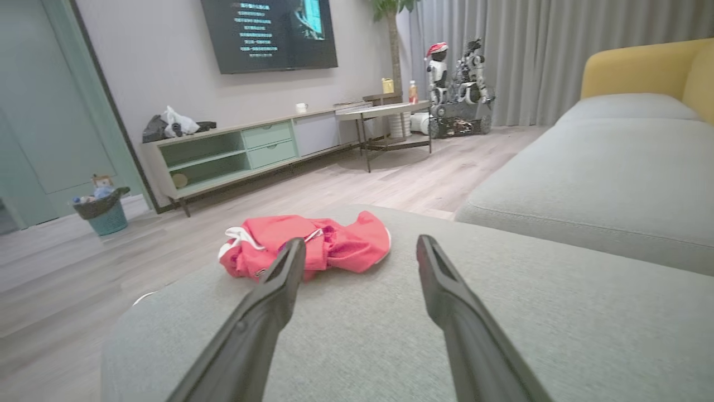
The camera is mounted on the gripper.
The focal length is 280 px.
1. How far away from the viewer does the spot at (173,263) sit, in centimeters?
125.4 centimeters
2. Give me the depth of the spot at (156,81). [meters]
1.783 meters
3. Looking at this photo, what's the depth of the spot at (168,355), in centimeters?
28.7 centimeters
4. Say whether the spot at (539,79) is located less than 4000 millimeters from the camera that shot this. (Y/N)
Y
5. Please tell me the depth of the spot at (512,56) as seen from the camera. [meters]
2.980 meters
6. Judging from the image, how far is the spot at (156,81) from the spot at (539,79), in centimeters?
352.9 centimeters
